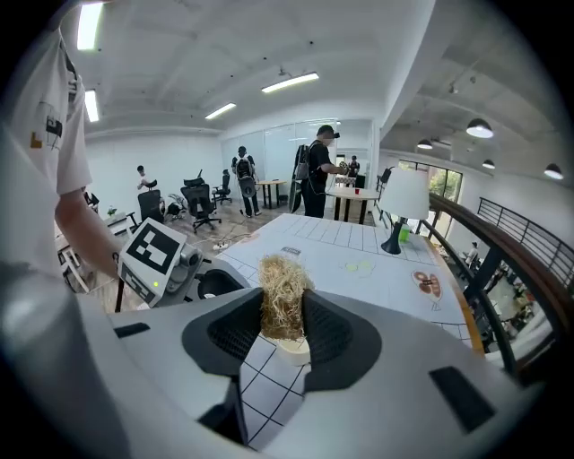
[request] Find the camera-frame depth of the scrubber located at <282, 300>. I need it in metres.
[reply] 0.09
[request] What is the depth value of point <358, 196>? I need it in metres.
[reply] 1.62
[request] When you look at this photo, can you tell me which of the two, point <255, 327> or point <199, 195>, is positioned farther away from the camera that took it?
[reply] point <199, 195>
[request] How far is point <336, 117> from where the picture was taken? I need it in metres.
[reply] 2.70
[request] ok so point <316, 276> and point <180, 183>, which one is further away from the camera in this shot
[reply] point <180, 183>
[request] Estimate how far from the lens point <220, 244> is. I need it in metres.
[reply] 2.19
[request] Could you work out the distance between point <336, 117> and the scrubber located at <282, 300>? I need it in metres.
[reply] 3.98
